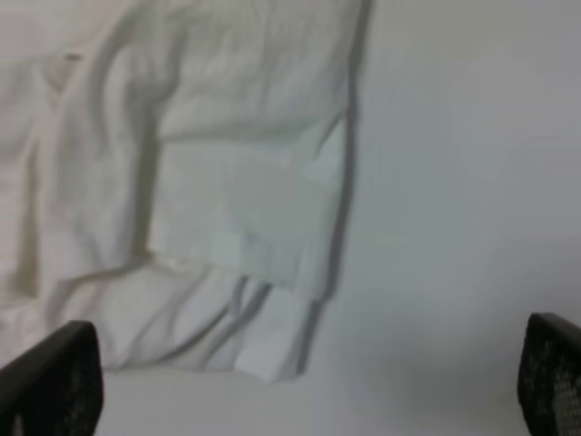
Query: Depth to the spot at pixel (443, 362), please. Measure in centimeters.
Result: 39.4 centimeters.
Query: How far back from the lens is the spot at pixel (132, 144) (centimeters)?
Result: 29.5 centimeters.
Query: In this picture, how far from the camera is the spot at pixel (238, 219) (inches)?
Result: 12.7 inches.
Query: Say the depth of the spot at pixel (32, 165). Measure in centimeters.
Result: 29.5 centimeters.
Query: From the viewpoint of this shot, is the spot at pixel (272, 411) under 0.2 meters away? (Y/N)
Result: N.
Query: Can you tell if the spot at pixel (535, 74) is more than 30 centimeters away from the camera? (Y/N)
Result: Y.
